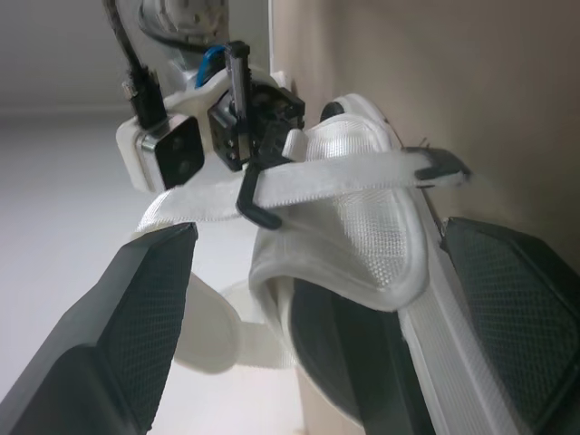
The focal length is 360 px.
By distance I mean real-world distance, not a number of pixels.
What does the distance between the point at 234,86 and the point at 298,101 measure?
48 mm

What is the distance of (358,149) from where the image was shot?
152mm

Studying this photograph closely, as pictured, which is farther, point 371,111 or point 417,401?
point 371,111

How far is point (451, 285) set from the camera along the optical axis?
0.10 meters

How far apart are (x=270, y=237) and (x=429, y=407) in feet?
0.23

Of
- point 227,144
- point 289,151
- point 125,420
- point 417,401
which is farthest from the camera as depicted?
point 227,144

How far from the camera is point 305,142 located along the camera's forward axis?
0.17m

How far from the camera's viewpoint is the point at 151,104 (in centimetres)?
19.9

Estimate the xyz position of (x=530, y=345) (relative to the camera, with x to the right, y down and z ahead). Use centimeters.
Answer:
(4.4, 2.4, 6.6)

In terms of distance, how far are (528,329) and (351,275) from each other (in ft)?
0.18

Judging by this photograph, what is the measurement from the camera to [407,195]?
12.4cm

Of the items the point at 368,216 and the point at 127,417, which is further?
the point at 368,216

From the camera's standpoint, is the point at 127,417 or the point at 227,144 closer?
the point at 127,417

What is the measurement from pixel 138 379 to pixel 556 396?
0.245 feet

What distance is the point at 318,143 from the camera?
0.548 feet

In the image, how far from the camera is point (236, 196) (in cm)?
12.2

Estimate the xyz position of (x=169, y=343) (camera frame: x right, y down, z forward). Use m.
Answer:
(-0.027, 0.028, 0.078)

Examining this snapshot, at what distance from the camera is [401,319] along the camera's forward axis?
0.11m

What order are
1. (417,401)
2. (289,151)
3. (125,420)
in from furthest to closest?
(289,151) > (417,401) > (125,420)

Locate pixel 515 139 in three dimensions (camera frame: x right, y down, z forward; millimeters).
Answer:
(57, -20, 92)

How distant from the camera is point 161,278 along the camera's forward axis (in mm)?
76

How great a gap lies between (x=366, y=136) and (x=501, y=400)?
109 millimetres

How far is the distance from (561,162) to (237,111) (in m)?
0.17
